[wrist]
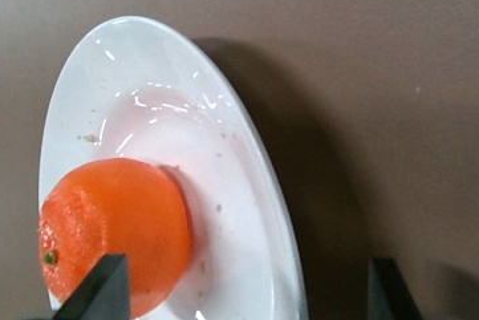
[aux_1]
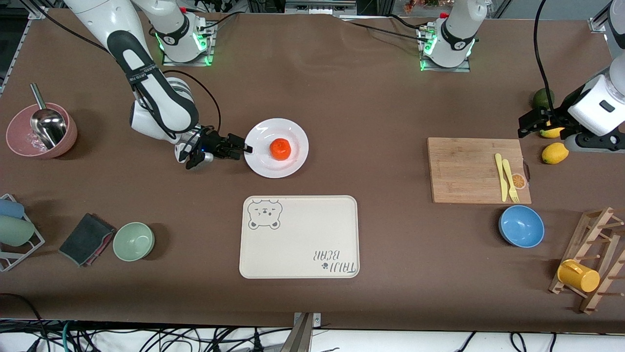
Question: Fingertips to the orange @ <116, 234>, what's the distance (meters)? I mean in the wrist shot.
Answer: about 0.079 meters

